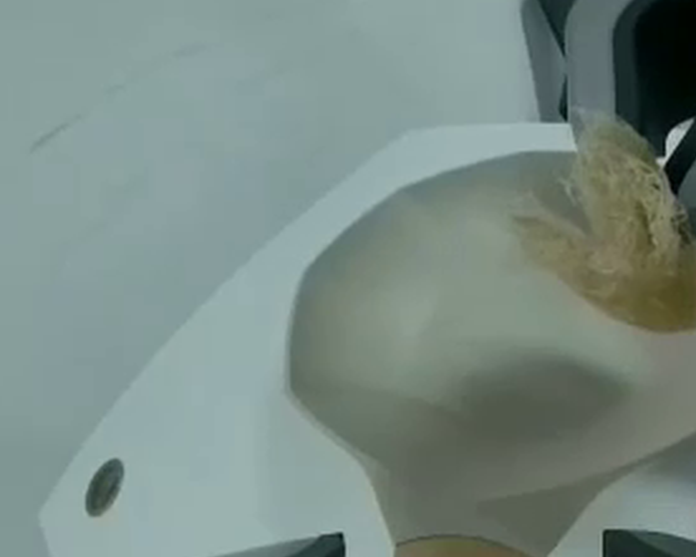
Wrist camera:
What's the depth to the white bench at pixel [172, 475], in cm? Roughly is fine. ~36 cm
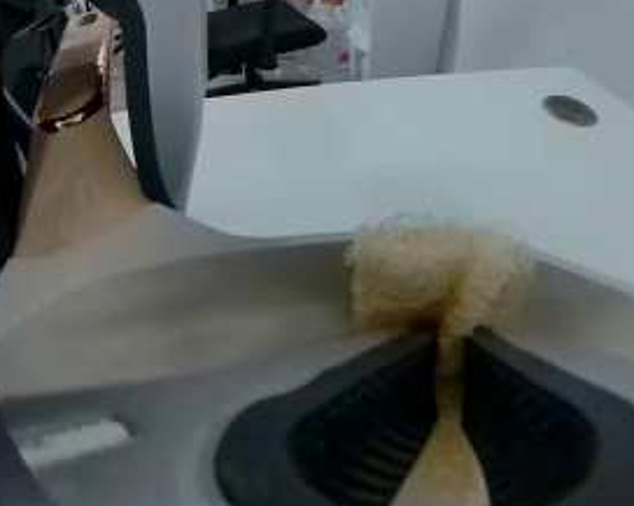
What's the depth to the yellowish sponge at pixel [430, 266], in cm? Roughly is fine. ~11 cm
